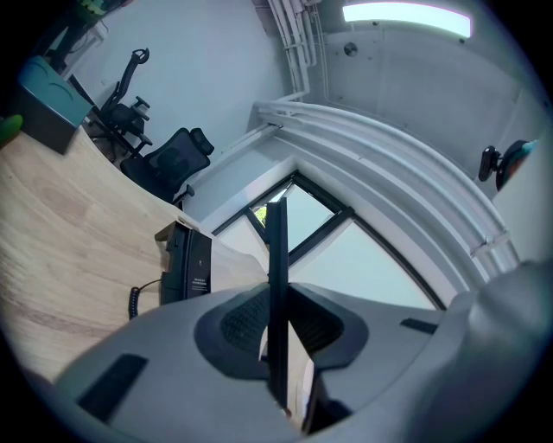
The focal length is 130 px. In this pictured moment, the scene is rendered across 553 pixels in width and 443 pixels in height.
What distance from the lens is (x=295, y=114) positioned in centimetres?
144.7

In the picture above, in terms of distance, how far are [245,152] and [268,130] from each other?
47.4cm

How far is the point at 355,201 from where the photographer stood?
1.09 m

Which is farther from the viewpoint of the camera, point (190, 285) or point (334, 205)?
point (334, 205)

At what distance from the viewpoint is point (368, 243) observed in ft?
3.55

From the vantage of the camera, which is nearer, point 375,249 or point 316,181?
point 375,249

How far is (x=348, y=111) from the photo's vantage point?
1478 mm

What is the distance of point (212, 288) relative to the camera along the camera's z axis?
0.33m

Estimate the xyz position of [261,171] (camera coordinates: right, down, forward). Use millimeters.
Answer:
(-175, -568, 1479)

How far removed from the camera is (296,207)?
1.65 meters

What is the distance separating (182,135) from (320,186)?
63.27 inches

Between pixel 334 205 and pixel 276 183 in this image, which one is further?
pixel 276 183

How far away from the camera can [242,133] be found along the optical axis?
188.1cm

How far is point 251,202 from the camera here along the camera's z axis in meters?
1.60

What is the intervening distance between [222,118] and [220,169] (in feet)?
2.50

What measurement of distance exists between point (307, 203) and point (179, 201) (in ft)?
4.53

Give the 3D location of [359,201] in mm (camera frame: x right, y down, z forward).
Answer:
(742, -167, 1038)

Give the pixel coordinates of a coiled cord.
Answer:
(135, 302)
